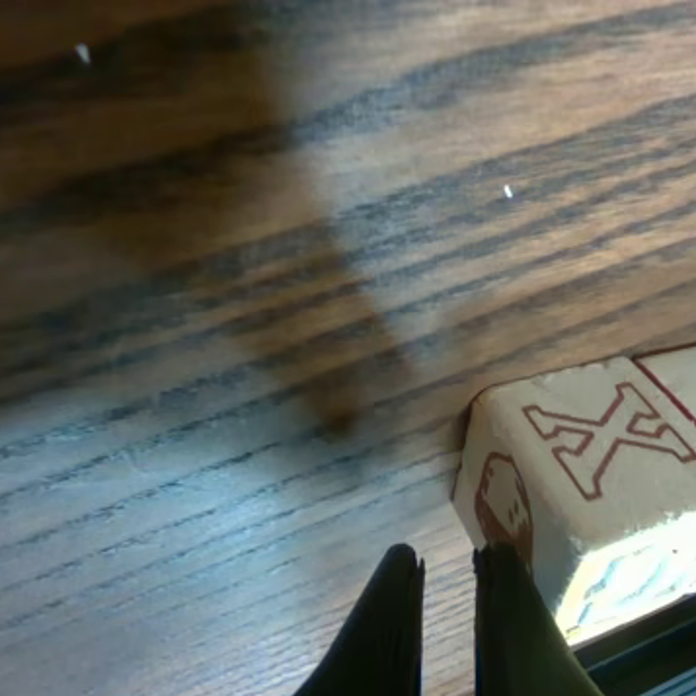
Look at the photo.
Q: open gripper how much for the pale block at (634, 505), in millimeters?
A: 44 mm
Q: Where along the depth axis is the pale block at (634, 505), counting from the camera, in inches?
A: 3.3 in
